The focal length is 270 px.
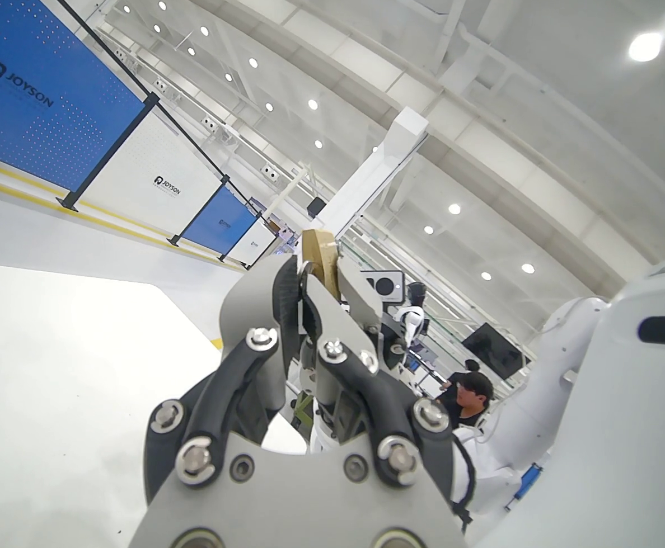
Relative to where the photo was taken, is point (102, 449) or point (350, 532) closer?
point (350, 532)

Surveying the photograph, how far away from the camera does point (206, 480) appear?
57 millimetres

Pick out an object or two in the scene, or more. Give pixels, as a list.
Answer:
- brass lock (319, 249)
- thin silver key (307, 272)

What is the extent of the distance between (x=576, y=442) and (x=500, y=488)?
0.677ft

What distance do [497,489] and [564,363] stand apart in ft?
0.80

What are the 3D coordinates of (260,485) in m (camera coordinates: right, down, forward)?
(-0.017, 0.051, 0.060)

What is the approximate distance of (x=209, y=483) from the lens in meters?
0.06

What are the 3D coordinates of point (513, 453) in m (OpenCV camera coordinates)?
(0.314, 0.311, 0.458)

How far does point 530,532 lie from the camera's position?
29.1 cm

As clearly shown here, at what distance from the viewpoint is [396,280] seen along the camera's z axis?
0.31 metres

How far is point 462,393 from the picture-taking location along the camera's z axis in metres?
1.74

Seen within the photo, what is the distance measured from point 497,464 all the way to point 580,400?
0.21m

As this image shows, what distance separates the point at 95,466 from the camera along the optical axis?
0.24 m

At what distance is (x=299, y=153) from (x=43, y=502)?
7.87 m

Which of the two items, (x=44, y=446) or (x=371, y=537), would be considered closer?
(x=371, y=537)

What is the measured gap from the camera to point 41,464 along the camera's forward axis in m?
0.20

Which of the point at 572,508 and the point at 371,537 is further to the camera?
the point at 572,508

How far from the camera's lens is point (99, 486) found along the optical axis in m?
0.23
